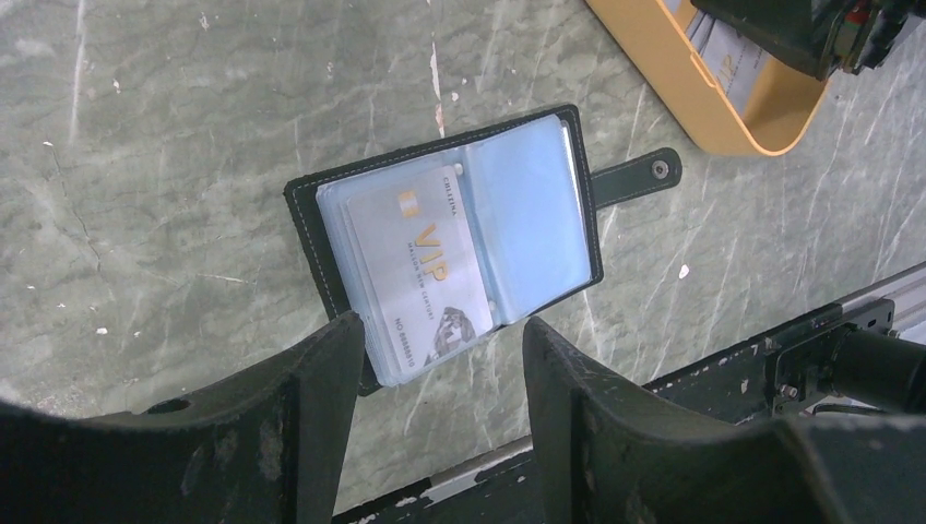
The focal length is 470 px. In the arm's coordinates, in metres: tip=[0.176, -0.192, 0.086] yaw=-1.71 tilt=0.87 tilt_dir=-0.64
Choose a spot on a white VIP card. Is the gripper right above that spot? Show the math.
White VIP card: pixel (428, 262)
Going straight down, the gripper lands at: (375, 284)
Error right in the image ≈ 0.026 m
Error up in the image ≈ 0.009 m
Image right, in the arm's axes = (cos(yaw), sin(yaw)) = (cos(-1.71), sin(-1.71)) = (-0.139, -0.990)
Image up, in the arm's axes = (-sin(yaw), cos(yaw)) = (0.990, -0.139)
Move = error right · image right + error up · image up = 0.026 · (-0.139, -0.990) + 0.009 · (0.990, -0.139) = (0.005, -0.027) m
New position = tip + move = (0.176, -0.192) + (0.005, -0.027) = (0.181, -0.219) m
Length of the move = √(0.005² + (-0.027)²) = 0.027 m
Lined up (within 0.02 m)? 0.027 ≥ 0.02, so no
